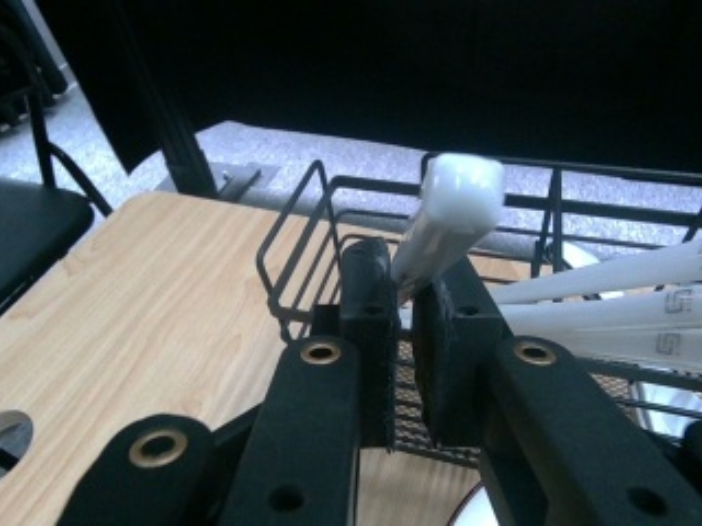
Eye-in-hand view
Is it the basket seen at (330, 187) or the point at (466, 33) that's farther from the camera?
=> point at (466, 33)
